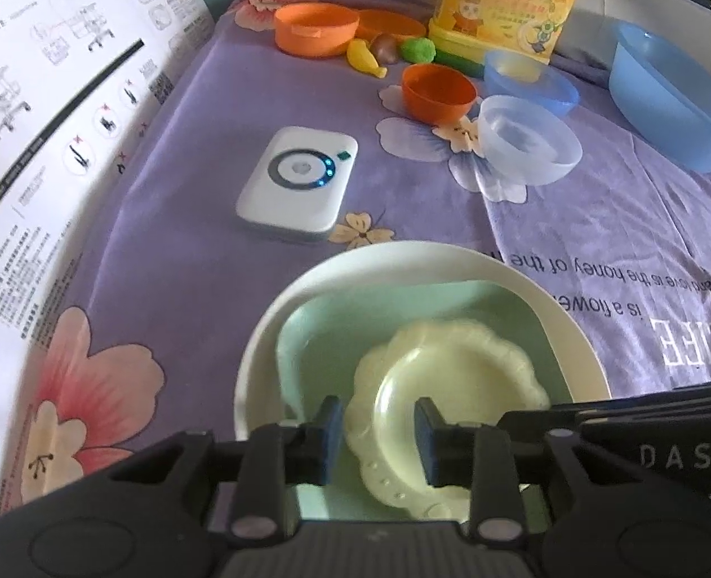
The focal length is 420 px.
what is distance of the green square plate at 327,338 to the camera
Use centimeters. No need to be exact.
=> 20 cm
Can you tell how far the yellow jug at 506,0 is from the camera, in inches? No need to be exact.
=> 14 in
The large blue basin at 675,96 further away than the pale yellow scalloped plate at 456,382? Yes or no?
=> Yes
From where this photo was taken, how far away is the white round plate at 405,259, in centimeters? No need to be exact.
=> 23 cm
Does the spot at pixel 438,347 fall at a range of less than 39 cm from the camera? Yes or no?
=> Yes
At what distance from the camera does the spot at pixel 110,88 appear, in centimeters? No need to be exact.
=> 30 cm
